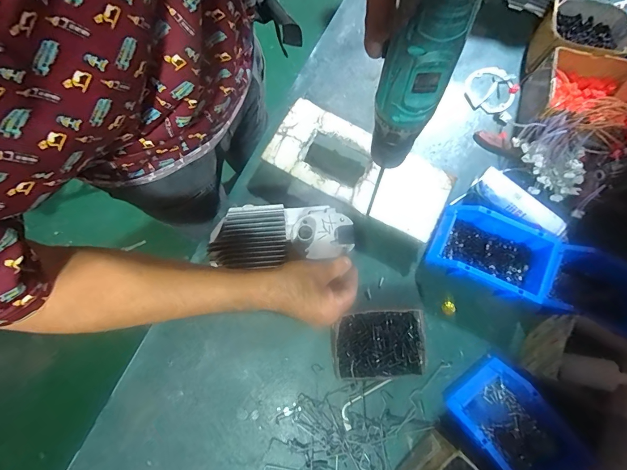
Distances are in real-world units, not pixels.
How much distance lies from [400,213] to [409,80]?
0.38 metres

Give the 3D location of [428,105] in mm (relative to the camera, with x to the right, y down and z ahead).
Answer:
(90, -101, 271)

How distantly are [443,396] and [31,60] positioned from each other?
0.65m

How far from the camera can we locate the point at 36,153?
0.21m

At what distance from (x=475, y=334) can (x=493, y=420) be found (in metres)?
0.14

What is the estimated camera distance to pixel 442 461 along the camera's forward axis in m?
0.49

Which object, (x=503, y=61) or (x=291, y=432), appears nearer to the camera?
(x=291, y=432)

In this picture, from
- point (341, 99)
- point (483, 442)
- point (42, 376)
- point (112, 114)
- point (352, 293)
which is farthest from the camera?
point (42, 376)

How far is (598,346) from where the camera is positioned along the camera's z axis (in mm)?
553

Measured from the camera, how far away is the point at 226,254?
53.9 centimetres

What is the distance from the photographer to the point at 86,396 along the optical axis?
53.17 inches

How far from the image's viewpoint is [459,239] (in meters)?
0.64

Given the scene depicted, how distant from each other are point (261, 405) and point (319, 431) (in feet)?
0.34

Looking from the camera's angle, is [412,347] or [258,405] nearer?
[412,347]

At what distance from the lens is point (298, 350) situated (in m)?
0.61

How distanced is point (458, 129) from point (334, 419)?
0.59m

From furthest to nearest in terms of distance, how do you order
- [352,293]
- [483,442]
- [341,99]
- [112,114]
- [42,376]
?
1. [42,376]
2. [341,99]
3. [483,442]
4. [352,293]
5. [112,114]

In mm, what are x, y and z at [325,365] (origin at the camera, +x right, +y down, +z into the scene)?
(20, 225, 598)

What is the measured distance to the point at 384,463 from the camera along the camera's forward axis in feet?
1.83

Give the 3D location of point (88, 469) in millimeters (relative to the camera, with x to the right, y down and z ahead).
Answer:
(-366, 381, 564)

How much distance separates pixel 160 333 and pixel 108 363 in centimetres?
102.4

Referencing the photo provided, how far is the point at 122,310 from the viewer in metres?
0.34

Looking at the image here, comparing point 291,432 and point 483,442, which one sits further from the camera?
point 291,432
